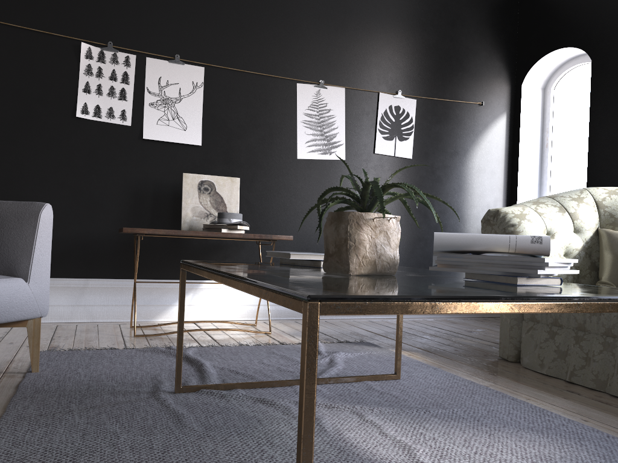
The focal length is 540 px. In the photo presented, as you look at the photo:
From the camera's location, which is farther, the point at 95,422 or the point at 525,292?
the point at 95,422

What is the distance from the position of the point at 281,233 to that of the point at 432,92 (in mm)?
2066

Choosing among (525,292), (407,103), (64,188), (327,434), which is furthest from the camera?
(407,103)

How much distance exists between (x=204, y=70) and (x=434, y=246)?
3.36 meters

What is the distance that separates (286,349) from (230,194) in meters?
1.44

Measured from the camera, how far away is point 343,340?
146 inches

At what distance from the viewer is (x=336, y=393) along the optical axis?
235 centimetres

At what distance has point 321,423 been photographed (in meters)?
1.93

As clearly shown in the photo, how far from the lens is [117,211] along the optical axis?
13.5ft

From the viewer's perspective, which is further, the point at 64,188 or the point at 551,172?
the point at 551,172

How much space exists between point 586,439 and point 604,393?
814 millimetres

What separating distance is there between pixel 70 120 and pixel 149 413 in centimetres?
281

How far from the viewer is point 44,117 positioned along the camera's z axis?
3.93m

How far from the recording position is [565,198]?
138 inches

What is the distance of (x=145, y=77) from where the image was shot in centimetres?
419

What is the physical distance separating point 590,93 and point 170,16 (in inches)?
144

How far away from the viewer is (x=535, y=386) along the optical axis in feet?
8.74

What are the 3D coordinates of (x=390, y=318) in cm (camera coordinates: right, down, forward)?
(76, 71, 500)

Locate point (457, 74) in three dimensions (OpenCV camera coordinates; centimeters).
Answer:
(147, -166, 530)

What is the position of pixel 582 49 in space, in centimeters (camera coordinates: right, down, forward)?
(246, -174, 482)

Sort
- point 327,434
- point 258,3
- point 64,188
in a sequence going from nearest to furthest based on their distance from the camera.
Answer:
point 327,434
point 64,188
point 258,3

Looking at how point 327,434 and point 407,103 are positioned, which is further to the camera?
point 407,103

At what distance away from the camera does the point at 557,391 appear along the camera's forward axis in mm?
2575
